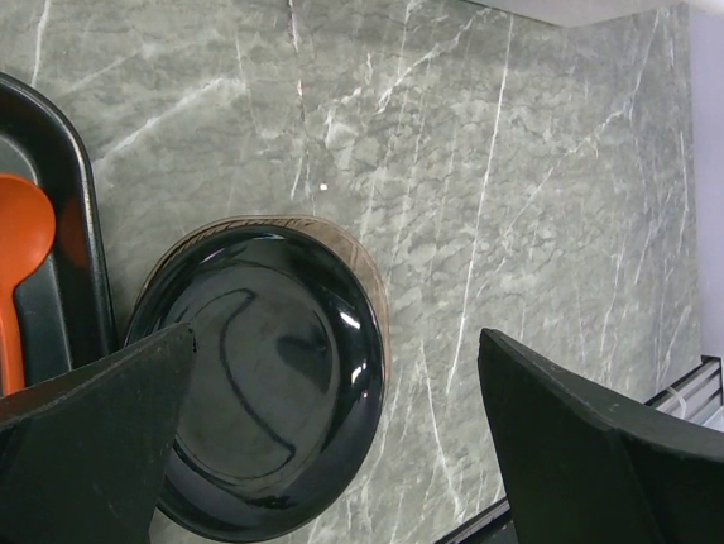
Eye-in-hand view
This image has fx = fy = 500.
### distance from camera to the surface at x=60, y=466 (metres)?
0.080 m

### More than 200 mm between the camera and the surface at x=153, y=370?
no

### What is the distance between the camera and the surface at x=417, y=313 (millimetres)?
338 mm

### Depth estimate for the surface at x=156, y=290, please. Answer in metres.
0.206 m

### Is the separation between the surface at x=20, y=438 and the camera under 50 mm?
no

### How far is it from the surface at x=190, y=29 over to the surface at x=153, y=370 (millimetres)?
192 mm

